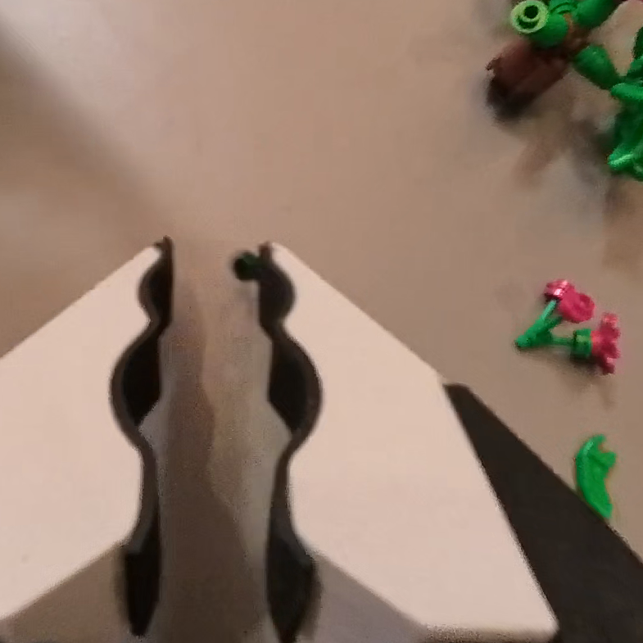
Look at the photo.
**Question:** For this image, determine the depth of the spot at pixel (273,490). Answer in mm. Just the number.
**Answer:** 161

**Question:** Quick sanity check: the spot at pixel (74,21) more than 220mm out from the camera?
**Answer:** No.

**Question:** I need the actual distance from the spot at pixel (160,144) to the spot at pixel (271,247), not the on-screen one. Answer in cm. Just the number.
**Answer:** 6.1

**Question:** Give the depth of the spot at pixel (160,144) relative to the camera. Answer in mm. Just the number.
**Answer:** 175

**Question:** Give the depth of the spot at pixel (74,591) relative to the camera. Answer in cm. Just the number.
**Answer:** 6.4

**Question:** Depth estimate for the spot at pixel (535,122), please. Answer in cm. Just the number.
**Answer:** 19.2

